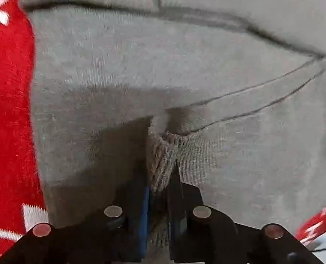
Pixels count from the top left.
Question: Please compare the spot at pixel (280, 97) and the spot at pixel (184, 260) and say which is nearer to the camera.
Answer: the spot at pixel (184, 260)

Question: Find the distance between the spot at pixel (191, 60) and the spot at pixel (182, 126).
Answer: 1.9 inches

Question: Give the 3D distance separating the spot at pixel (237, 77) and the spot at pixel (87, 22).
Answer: 4.5 inches

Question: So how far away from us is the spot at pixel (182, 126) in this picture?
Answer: 5.9 inches

